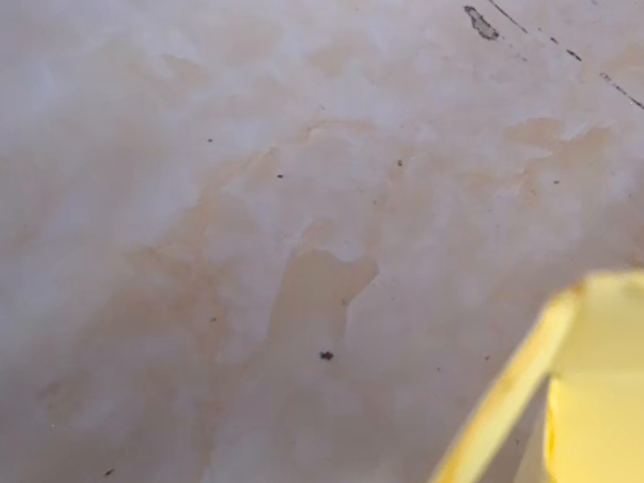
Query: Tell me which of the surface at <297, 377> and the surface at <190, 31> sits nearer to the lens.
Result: The surface at <297, 377>.
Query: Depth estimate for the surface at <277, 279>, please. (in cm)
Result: 24.1 cm.
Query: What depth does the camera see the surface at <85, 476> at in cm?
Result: 21.5 cm.
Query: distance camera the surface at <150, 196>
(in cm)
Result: 25.6 cm.
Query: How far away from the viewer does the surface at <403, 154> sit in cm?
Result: 26.6 cm.
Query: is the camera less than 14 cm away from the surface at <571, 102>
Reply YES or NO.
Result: NO.
